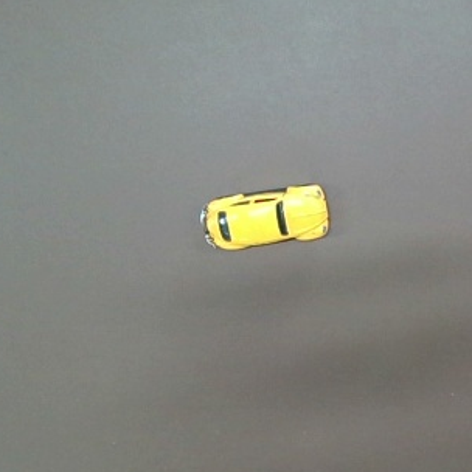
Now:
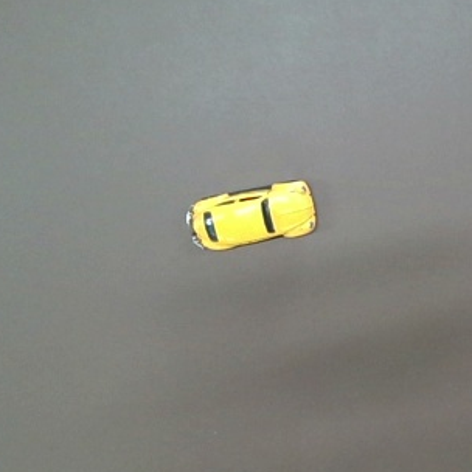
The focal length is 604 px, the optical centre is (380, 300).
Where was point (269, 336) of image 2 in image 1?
[276, 337]
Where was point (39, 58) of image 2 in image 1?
[62, 51]
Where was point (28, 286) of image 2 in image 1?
[38, 277]
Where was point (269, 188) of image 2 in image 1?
[284, 191]
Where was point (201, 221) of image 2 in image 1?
[215, 220]
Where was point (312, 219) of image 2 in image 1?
[326, 223]
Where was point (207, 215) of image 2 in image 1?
[221, 214]
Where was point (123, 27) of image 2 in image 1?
[147, 24]
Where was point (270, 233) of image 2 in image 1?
[284, 235]
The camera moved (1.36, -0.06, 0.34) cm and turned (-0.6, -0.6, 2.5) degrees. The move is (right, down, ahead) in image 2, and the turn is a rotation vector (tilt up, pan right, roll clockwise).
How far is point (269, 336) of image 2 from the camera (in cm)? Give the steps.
Same point in image 1: (276, 337)
Lens distortion: small
Without the rotation = (276, 337) rotated by (0.6, 0.6, -2.5) degrees = (284, 335)
Disparity in x = 284 - 269 = 15 px
Pixels from centre = 284 - 380 = -96 px
Depth = (focal length × move right - pixels from centre × move ahead) / disparity = (604 × 1.36 - (-96) × 0.34) / 15 = (821.44 - (-32.64)) / 15 = 854.08 / 15 = 56.9 cm
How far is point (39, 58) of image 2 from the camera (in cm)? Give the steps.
Same point in image 1: (62, 51)
Lens distortion: small
Without the rotation = (62, 51) rotated by (0.6, 0.6, -2.5) degrees = (58, 59)
Disparity in x = 58 - 39 = 19 px
Pixels from centre = 58 - 380 = -322 px
Depth = (focal length × move right - pixels from centre × move ahead) / disparity = (604 × 1.36 - (-322) × 0.34) / 19 = (821.44 - (-109.48)) / 19 = 930.92 / 19 = 49.0 cm
